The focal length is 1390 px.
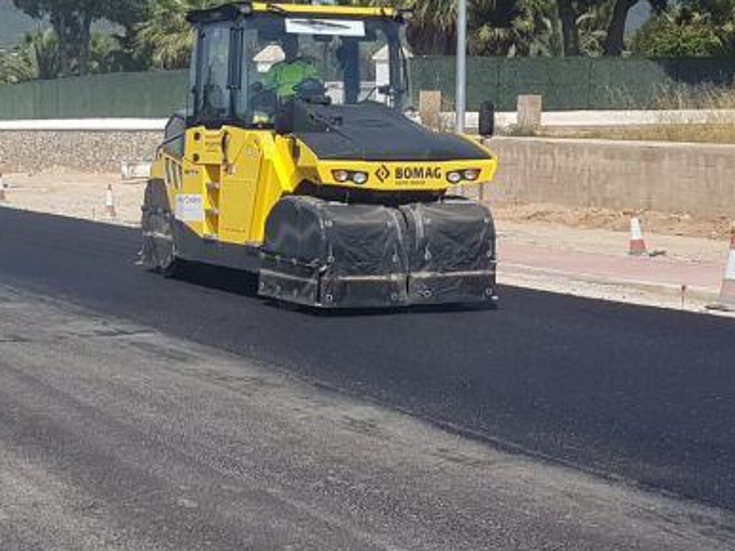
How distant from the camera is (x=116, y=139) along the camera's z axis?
40.1 meters

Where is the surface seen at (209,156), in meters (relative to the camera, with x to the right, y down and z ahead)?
(-1.61, -1.22, 14.22)

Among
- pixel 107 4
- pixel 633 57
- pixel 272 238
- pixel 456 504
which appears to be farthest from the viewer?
pixel 107 4

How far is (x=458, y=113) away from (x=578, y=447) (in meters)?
16.0

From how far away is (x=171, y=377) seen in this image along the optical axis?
9.86 metres

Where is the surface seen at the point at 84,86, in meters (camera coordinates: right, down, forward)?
(-8.95, -6.01, 43.50)

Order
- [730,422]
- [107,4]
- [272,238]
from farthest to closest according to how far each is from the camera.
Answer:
[107,4], [272,238], [730,422]

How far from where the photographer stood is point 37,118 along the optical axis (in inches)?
1863

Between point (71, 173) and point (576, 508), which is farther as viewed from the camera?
point (71, 173)

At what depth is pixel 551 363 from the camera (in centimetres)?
1074

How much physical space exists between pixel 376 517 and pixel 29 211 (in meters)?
21.7

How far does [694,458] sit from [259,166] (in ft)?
20.3

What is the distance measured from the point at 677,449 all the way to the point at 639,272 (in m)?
8.14

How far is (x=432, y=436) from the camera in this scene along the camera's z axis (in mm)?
8328

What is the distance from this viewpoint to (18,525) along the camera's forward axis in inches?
248

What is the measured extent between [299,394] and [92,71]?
6737 cm

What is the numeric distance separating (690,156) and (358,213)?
9.72m

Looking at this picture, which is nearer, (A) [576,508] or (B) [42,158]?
(A) [576,508]

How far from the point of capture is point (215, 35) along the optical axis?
14.4m

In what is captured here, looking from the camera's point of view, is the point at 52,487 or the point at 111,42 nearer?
the point at 52,487

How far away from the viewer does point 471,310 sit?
13454 millimetres

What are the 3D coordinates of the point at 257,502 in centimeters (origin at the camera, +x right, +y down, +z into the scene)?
(-54, 110, 682)

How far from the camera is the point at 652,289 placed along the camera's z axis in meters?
14.9
